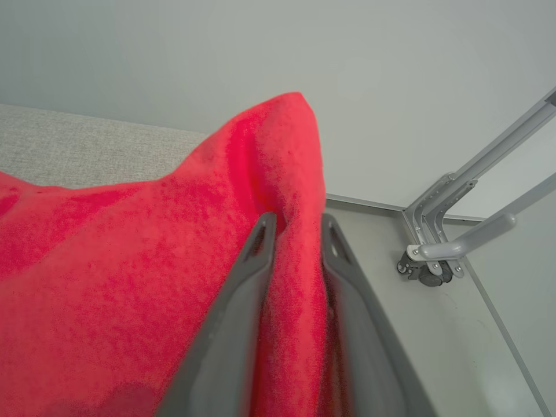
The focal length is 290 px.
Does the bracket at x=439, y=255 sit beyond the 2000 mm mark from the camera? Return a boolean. false
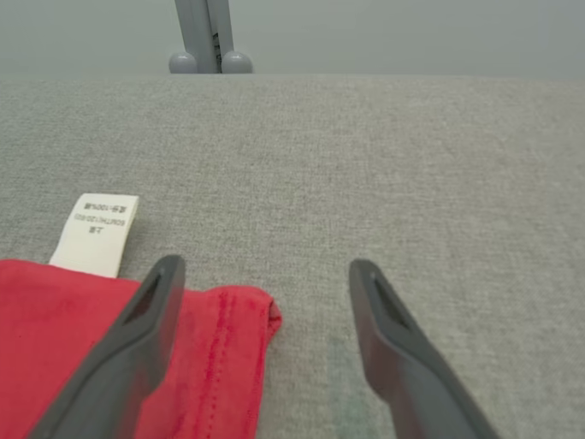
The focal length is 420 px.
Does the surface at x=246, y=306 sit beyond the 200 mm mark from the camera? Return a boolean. false
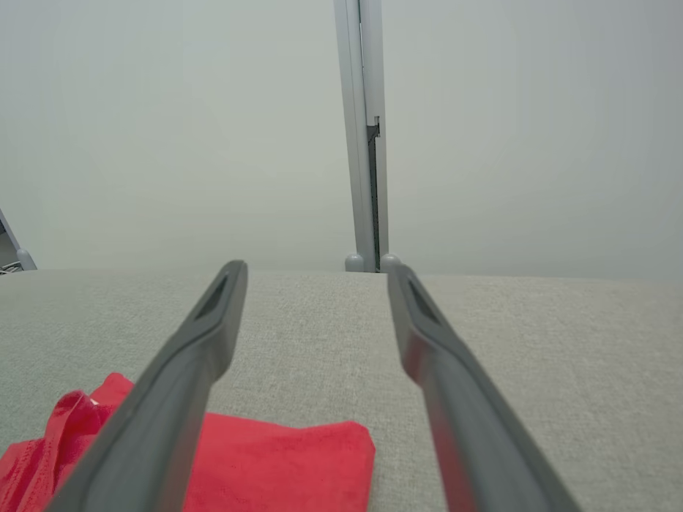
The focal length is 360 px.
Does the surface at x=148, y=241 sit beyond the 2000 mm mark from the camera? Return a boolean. false
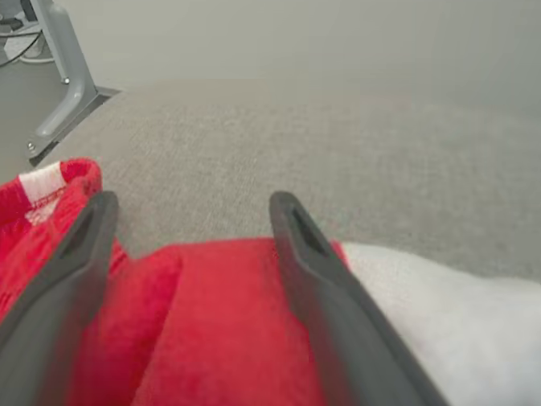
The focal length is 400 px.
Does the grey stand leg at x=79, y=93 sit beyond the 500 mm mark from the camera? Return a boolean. true
